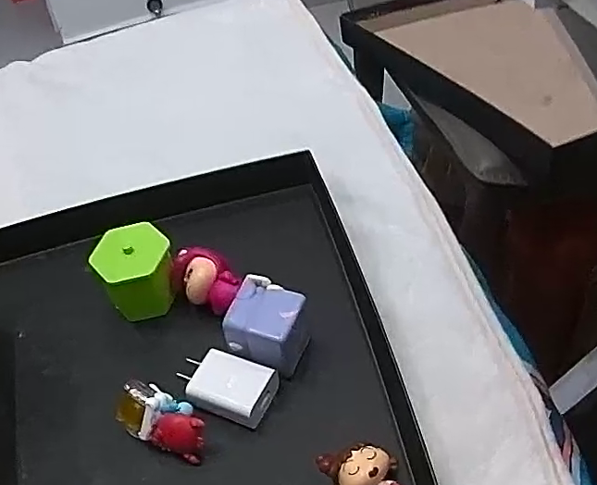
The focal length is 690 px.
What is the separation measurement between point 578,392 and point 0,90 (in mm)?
706

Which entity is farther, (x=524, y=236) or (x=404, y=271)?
(x=524, y=236)

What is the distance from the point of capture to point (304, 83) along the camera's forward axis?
2.080ft

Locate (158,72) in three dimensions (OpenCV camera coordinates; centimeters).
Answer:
(-13.7, -17.5, 68.3)

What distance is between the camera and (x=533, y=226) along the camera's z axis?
66.5 centimetres

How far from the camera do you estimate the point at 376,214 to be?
0.488 meters

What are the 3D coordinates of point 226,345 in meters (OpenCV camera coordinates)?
(-0.044, 0.064, 0.424)

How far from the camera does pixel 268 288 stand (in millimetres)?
403

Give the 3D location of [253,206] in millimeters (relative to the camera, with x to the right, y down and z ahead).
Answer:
(-33, -26, 508)

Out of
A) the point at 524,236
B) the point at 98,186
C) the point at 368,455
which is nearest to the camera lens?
the point at 368,455

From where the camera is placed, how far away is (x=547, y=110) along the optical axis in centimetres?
59.5

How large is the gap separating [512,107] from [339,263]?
0.846 ft

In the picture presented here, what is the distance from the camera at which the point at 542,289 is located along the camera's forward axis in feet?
2.336

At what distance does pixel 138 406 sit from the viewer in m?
0.368

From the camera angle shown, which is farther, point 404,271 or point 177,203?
point 177,203

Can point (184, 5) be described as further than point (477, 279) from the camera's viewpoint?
Yes

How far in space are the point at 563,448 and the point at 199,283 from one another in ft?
0.788

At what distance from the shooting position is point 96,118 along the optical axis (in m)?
0.639

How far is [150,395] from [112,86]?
40.7 cm

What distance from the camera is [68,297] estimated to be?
0.466 meters

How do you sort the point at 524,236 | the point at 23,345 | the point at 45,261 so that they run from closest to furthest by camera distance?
the point at 23,345 → the point at 45,261 → the point at 524,236

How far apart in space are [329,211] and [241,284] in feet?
0.300

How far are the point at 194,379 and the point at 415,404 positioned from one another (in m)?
0.127
